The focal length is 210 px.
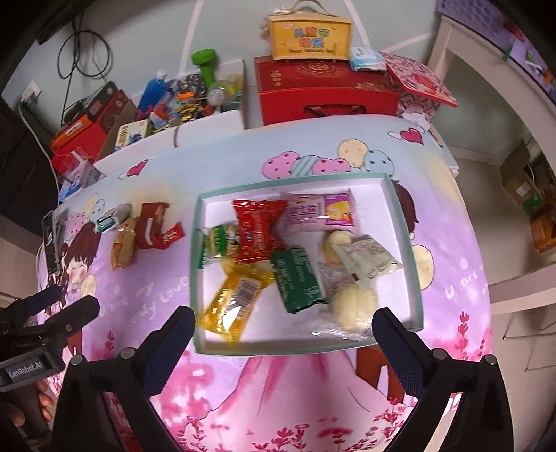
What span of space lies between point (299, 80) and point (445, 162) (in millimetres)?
350

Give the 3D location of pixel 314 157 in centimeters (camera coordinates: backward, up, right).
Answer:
(-33.4, 14.6, 5.5)

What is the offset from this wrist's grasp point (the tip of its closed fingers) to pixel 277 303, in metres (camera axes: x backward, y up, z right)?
(-0.135, -0.037, -0.007)

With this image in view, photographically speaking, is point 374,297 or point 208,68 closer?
point 374,297

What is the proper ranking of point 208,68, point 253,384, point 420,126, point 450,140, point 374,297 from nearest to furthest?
point 374,297 < point 253,384 < point 420,126 < point 208,68 < point 450,140

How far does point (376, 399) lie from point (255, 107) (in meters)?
0.635

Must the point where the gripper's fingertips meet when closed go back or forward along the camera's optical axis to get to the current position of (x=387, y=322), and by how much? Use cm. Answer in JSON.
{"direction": "back", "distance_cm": 4.1}

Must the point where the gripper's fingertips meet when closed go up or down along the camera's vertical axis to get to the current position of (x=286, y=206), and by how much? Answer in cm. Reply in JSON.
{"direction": "up", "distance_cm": 8.7}

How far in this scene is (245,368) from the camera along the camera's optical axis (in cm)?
24.2

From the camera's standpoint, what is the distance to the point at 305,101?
14.67 inches

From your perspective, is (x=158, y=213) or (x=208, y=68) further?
(x=208, y=68)

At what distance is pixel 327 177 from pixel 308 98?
0.225 m

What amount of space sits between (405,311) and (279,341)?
0.169 meters

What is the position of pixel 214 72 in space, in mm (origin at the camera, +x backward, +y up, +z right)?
(-453, 509, -198)

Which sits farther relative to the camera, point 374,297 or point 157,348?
point 374,297

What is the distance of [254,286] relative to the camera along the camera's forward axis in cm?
23.5

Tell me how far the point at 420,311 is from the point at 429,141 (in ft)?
1.111

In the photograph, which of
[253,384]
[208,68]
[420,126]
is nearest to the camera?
[253,384]

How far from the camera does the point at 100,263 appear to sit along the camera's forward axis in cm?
30.4

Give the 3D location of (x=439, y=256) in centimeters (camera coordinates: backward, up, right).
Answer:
(-25.7, -1.7, 23.6)

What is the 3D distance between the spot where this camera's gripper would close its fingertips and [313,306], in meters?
0.140

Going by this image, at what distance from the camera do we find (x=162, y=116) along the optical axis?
1.415 ft

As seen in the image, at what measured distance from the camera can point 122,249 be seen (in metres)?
0.277

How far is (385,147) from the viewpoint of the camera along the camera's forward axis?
1.064ft

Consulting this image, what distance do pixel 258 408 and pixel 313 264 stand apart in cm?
21.0

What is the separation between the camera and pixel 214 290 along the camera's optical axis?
27.7 cm

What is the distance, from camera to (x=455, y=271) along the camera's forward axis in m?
0.247
